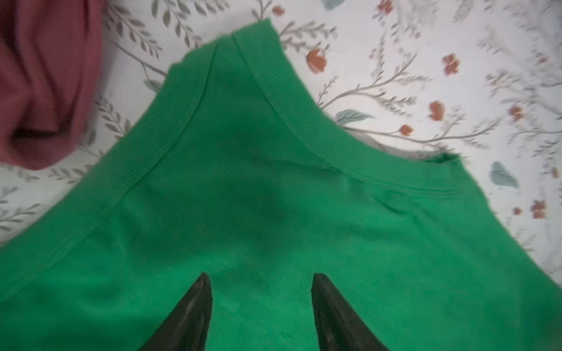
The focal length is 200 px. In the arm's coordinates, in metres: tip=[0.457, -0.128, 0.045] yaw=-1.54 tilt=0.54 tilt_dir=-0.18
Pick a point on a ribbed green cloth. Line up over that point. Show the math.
Ribbed green cloth: pixel (235, 189)
Going straight down, the gripper lands at: (256, 261)
Gap right in the picture ≈ -0.015 m
Gap up in the picture ≈ 0.043 m
Picture right, in the arm's axes = (cos(yaw), sin(yaw)) = (cos(-1.54), sin(-1.54)) = (0.031, -1.000)
Picture up, in the arm's axes = (-sin(yaw), cos(yaw)) = (1.000, 0.031)
Move = gap right × picture right + gap up × picture up = -0.015 × (0.031, -1.000) + 0.043 × (1.000, 0.031) = (0.043, 0.016) m
Goal = tip + move = (0.457, -0.128) + (0.043, 0.016) = (0.500, -0.112) m
Length of the move = √(0.043² + 0.016²) = 0.046 m
Lined up before moving (within 0.02 m)? 0.046 ≥ 0.02, so no
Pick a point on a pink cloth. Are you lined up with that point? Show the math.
Pink cloth: pixel (49, 31)
Going straight down, the gripper lands at: (256, 261)
Gap right in the picture ≈ -0.108 m
Gap up in the picture ≈ 0.120 m
Picture right, in the arm's axes = (cos(yaw), sin(yaw)) = (cos(-1.54), sin(-1.54)) = (0.031, -1.000)
Picture up, in the arm's axes = (-sin(yaw), cos(yaw)) = (1.000, 0.031)
Move = gap right × picture right + gap up × picture up = -0.108 × (0.031, -1.000) + 0.120 × (1.000, 0.031) = (0.117, 0.112) m
Goal = tip + move = (0.457, -0.128) + (0.117, 0.112) = (0.574, -0.016) m
Length of the move = √(0.117² + 0.112²) = 0.162 m
Lined up (within 0.02 m)? 0.162 ≥ 0.02, so no
